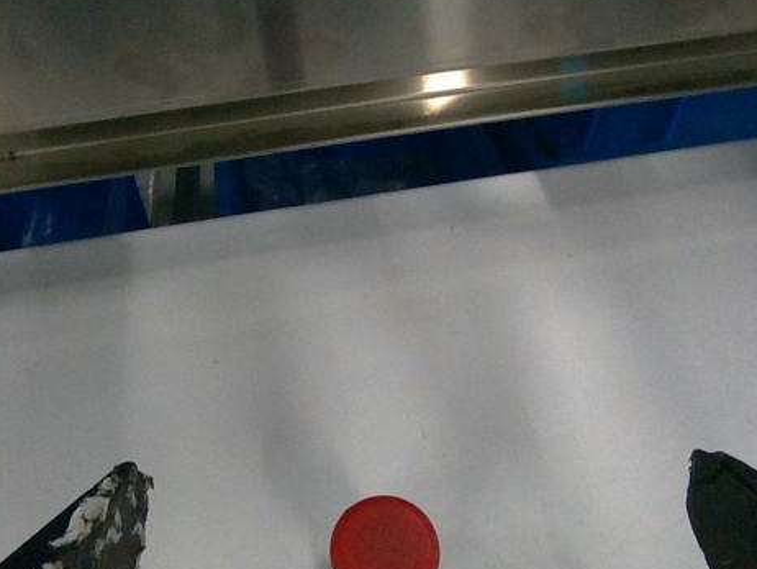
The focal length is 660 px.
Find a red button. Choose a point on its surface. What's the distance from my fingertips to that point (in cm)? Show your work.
Where the fingertips would meet: at (425, 481), depth: about 10.0 cm
Red button: at (384, 555), depth: about 22.6 cm
Forward = object depth - fingertip depth = 22.6 - 10.0 = 12.6 cm
Right of the fingertips: about -0.3 cm
Down from the fingertips: about 5.4 cm
Distance = sqrt(forward^2 + right^2 + down^2) = sqrt(12.6^2 + (-0.3)^2 + 5.4^2) = 13.7 cm
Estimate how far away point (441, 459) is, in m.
0.322
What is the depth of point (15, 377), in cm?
35.7
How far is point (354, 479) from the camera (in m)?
0.318
